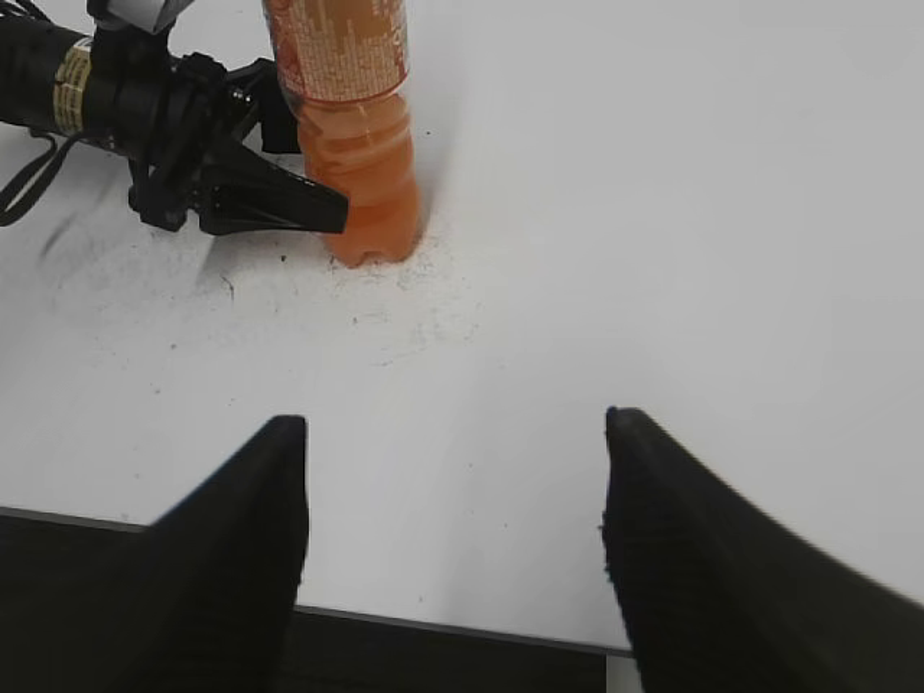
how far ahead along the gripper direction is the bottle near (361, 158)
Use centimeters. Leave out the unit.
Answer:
22.3
